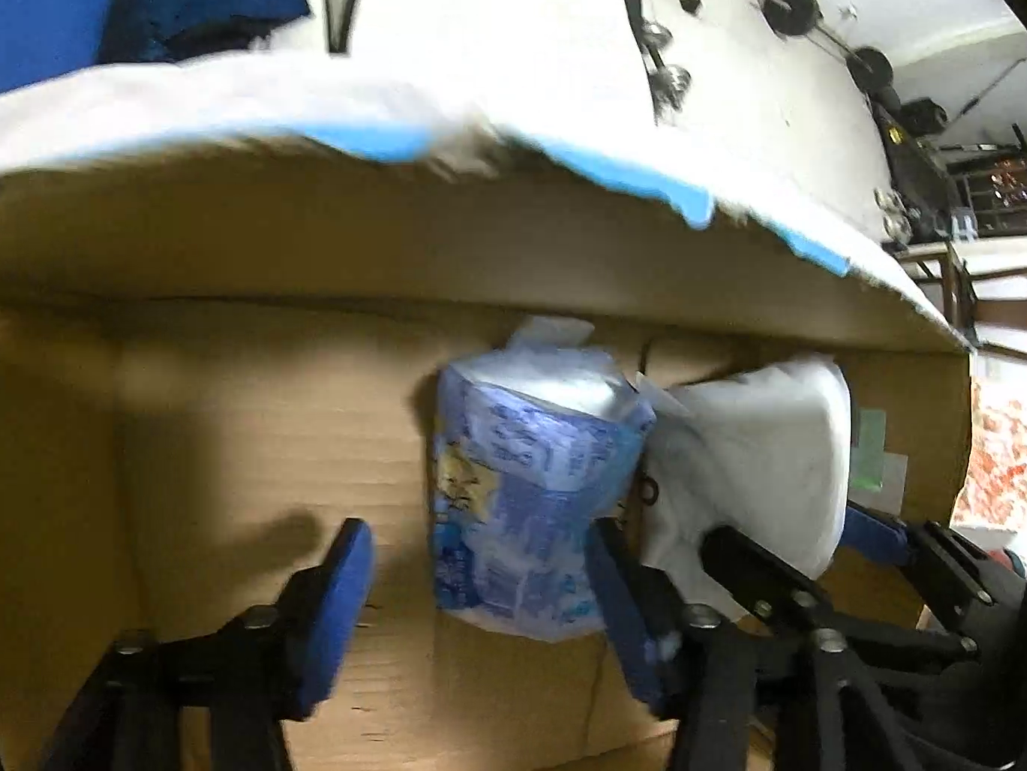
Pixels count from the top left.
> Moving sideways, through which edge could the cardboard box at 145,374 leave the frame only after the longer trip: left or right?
right
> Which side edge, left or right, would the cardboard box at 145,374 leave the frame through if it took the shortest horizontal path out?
left
